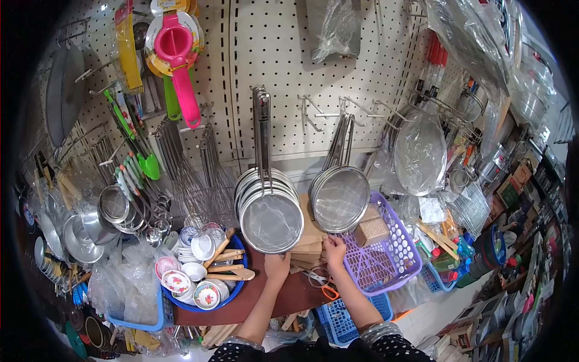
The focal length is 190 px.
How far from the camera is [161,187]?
569 millimetres

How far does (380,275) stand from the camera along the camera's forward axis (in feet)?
2.163

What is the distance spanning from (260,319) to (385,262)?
590 mm

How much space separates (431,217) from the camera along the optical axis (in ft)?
2.509

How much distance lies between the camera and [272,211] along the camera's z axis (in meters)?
0.485

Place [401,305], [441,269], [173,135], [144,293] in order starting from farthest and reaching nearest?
[401,305] > [441,269] > [144,293] > [173,135]

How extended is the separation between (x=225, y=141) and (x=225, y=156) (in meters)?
0.048

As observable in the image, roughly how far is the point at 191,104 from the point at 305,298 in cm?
69.7

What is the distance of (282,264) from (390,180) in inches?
17.13

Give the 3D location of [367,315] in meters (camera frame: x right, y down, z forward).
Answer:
(0.181, 0.340, 0.357)

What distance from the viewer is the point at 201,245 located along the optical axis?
0.484 metres

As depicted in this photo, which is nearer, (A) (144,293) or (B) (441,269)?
(A) (144,293)

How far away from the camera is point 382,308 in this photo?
0.860 metres

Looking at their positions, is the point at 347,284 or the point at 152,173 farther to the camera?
the point at 347,284

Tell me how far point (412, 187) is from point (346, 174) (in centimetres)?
24.8

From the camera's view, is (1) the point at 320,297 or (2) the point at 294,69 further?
(1) the point at 320,297

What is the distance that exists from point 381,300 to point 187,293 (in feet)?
3.429

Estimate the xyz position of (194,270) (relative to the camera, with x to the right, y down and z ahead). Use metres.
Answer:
(-0.325, 0.280, 0.479)

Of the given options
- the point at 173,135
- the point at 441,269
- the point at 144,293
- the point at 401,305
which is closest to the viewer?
the point at 173,135

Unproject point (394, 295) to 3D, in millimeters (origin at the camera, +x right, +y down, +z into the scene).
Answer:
(636, 740, 922)

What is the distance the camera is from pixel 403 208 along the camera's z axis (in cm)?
79.5

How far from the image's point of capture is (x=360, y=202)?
0.613 m

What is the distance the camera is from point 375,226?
75.0 centimetres
